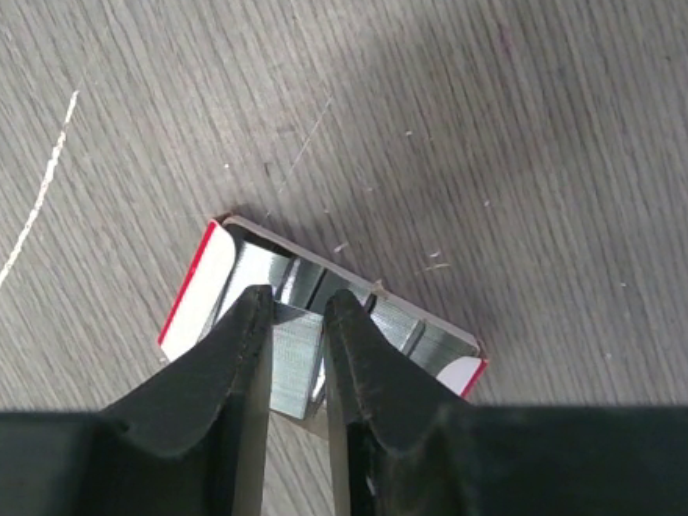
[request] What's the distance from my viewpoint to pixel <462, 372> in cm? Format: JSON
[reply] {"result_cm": 15.8}
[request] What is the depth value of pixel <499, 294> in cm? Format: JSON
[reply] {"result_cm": 16.1}
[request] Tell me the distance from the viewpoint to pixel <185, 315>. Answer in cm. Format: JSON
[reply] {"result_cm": 16.2}
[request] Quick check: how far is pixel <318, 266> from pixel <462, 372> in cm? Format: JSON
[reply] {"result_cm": 4.1}
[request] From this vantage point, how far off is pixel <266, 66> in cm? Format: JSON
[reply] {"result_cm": 14.9}
